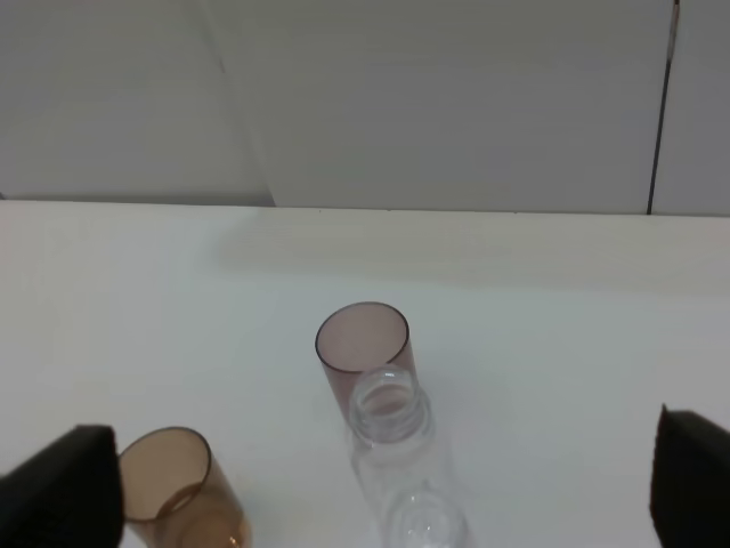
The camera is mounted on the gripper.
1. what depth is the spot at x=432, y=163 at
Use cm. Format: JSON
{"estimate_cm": 69.1}
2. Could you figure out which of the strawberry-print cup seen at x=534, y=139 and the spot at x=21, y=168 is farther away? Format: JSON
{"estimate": null}
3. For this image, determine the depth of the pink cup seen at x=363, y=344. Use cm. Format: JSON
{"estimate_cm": 52.0}
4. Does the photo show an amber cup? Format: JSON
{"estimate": true}
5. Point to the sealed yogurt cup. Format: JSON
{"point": null}
